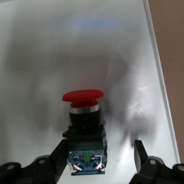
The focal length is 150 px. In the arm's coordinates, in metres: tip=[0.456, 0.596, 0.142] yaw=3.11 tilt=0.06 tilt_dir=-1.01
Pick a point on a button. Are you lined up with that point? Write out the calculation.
Button: pixel (83, 96)
Where the gripper would land: (103, 146)
Offset right in the picture ≈ -0.016 m
Offset up in the picture ≈ 0.058 m
Picture right, in the arm's axes = (cos(yaw), sin(yaw)) = (cos(3.11), sin(3.11)) = (-1.000, 0.032)
Picture up, in the arm's axes = (-sin(yaw), cos(yaw)) = (-0.032, -1.000)
Move = offset right × picture right + offset up × picture up = -0.016 × (-1.000, 0.032) + 0.058 × (-0.032, -1.000) = (0.014, -0.059) m
Target = tip + move = (0.456, 0.596) + (0.014, -0.059) = (0.470, 0.537) m
Distance to move = √(0.014² + (-0.059)²) = 0.061 m
Lined up (within 0.02 m)? 0.061 ≥ 0.02, so no
